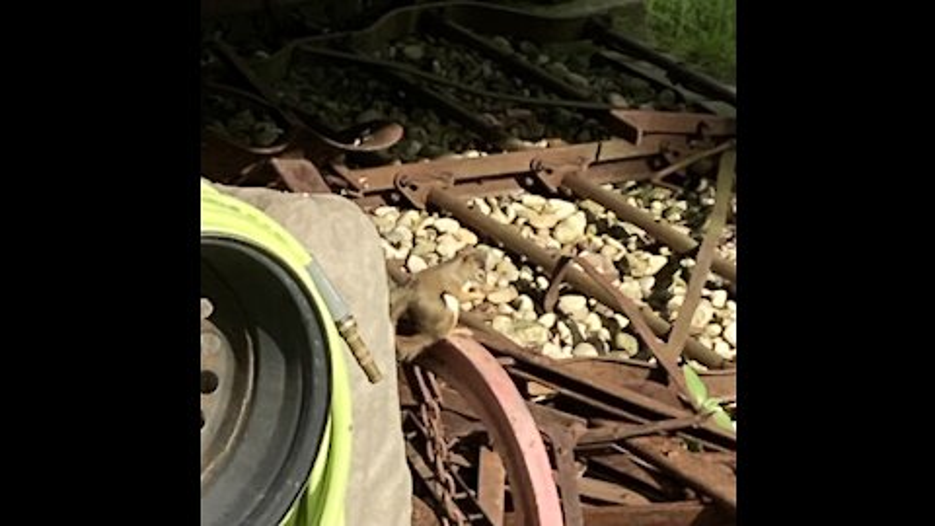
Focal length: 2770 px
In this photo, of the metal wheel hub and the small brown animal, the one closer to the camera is the metal wheel hub.
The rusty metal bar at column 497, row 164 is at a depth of 15 feet.
